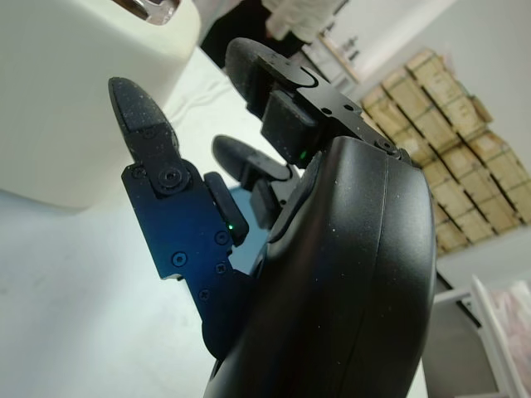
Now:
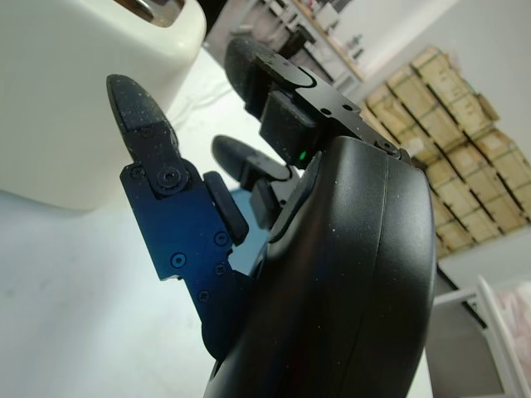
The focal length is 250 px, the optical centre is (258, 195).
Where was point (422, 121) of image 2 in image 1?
[417, 122]
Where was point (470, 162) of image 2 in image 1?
[464, 164]
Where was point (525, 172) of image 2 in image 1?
[518, 173]
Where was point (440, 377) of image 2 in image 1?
[435, 376]
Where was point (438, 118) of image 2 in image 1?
[432, 120]
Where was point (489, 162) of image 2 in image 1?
[482, 163]
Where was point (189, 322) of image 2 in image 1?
[184, 320]
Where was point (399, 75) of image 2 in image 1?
[394, 76]
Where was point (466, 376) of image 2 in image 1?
[461, 375]
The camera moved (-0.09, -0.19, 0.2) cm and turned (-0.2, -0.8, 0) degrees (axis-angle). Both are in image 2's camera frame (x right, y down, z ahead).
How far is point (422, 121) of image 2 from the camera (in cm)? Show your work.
Same point in image 1: (417, 122)
Lens distortion: small
Corrected for the turn = (417, 122) rotated by (0.2, 0.8, 0) degrees = (422, 120)
Parallax in y = 120 - 121 = -1 px, too small to triangulate
Estimated depth ≈ 194.4 cm
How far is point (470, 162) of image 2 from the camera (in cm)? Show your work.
Same point in image 1: (464, 164)
Lens distortion: small
Corrected for the turn = (464, 164) rotated by (0.2, 0.8, 0) degrees = (470, 163)
Parallax in y = 163 - 162 = 1 px, too small to triangulate
Estimated depth ≈ 194.7 cm
